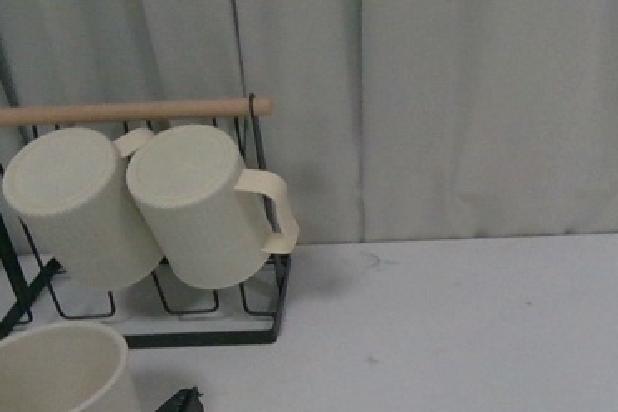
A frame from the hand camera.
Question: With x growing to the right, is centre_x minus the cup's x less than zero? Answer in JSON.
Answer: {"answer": "no"}

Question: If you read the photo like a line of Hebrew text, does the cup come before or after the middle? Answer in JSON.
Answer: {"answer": "after"}

